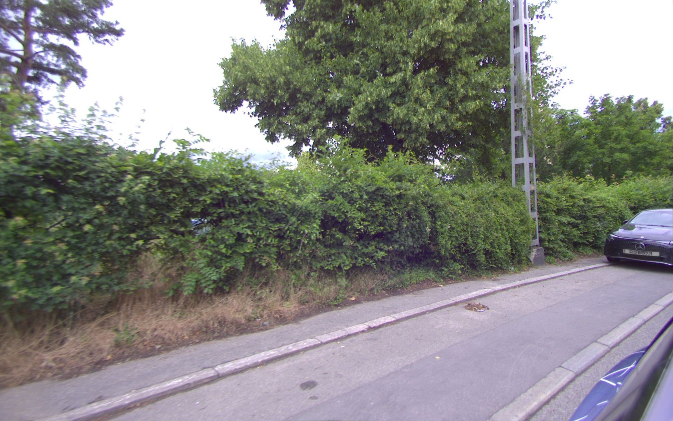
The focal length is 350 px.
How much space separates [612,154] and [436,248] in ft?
69.0

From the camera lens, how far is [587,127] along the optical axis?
19.8 meters

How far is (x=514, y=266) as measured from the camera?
7.79m

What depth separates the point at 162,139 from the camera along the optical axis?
3872 millimetres

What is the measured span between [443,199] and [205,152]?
4.40 meters

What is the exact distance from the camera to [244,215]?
4359mm

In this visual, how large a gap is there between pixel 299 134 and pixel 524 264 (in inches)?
251

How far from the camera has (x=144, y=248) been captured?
13.0 feet

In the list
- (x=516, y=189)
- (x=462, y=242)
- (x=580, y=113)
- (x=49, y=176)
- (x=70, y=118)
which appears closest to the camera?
(x=49, y=176)

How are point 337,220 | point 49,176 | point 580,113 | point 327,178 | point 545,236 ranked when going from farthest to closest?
point 580,113, point 545,236, point 337,220, point 327,178, point 49,176

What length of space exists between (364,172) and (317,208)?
1163mm

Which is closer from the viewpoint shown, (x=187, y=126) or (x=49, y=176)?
(x=49, y=176)

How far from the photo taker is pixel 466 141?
1214 centimetres

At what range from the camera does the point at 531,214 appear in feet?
26.2

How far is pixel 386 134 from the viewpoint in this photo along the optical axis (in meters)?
10.7

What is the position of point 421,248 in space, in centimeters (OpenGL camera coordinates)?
(178, -80, -688)

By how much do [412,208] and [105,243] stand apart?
176 inches

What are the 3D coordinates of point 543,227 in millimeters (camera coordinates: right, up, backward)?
(5530, -531, -9087)

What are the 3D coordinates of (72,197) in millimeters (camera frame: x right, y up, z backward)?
(-2407, 80, -3227)

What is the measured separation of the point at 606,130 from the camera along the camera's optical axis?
21537 millimetres

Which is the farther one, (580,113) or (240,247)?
(580,113)

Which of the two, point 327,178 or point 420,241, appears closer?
point 327,178

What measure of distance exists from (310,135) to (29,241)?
7147mm
